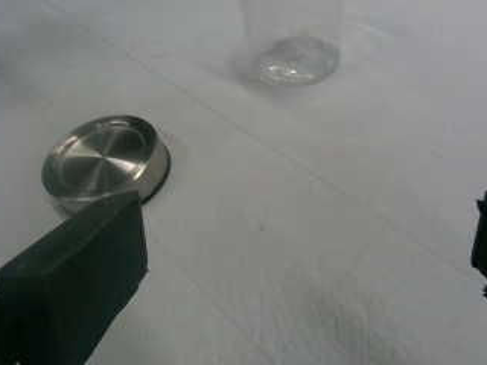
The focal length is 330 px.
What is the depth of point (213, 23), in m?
0.331
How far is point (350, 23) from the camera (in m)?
0.309
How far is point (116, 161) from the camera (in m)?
0.201
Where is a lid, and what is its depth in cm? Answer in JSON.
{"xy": [104, 161], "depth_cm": 20.2}
